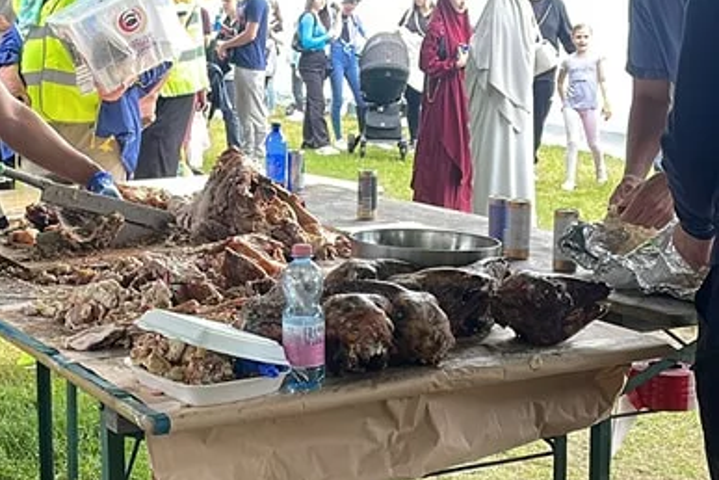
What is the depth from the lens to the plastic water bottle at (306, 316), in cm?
277.3
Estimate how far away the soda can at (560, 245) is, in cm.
390.2
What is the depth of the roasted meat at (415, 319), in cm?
288.3
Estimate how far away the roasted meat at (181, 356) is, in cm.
283.0
